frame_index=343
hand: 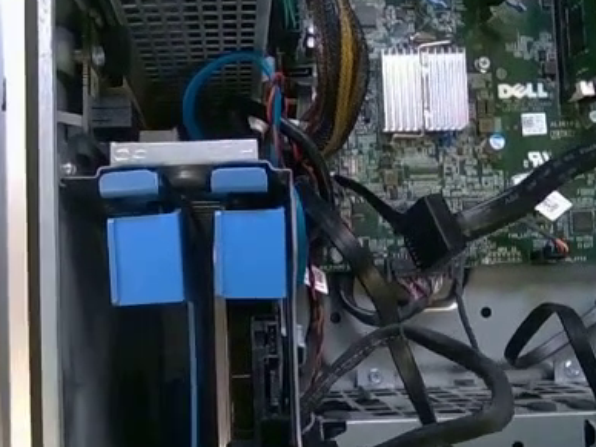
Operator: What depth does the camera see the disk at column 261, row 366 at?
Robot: approximately 18.0 cm
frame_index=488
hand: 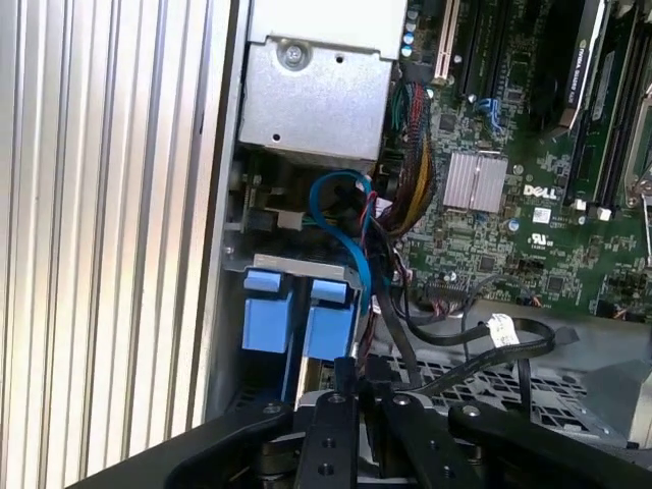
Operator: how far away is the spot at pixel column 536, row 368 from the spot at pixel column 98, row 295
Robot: approximately 39.4 cm
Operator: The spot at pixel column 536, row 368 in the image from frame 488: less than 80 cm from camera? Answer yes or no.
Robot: yes
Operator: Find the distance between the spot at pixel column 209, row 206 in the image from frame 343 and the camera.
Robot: approximately 19.2 cm
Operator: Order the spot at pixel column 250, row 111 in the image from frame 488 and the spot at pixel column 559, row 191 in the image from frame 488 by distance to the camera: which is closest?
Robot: the spot at pixel column 250, row 111 in the image from frame 488
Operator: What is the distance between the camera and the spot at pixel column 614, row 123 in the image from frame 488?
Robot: approximately 29.7 cm
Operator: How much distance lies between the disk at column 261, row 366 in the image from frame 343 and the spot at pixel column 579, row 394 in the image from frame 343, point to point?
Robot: approximately 17.8 cm
